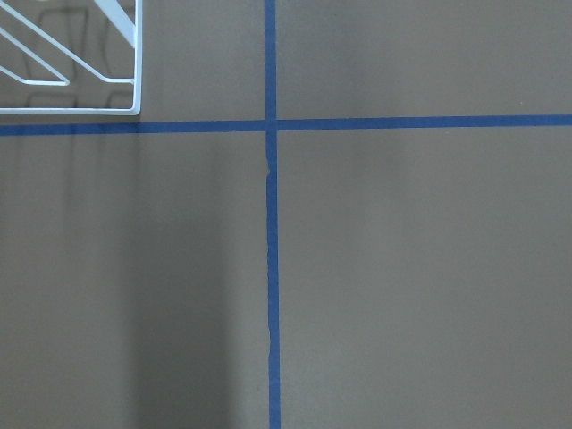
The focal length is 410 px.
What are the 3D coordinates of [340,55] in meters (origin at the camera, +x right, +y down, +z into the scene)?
(0.049, -0.142, 0.372)

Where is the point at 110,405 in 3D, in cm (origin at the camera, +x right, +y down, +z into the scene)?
(-15.5, 16.8, 36.1)

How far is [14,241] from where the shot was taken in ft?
1.202

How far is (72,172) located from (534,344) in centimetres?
43.7

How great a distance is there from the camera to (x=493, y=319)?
0.364m

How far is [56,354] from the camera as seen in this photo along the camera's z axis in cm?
36.3

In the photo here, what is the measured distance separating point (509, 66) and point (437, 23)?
0.249 feet

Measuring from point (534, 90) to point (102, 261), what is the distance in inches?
16.34

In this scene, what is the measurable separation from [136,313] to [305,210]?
0.174 metres

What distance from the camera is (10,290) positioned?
0.365m

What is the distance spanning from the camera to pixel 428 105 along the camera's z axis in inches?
14.58

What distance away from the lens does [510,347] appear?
1.190ft

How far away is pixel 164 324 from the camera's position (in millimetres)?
364

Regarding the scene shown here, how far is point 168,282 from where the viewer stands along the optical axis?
365 mm

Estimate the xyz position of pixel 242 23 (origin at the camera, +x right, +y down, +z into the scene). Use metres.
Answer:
(-0.040, -0.171, 0.373)

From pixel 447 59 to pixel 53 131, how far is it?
1.180 feet

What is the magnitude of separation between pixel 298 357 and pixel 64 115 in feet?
0.981

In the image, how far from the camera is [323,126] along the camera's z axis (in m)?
0.370
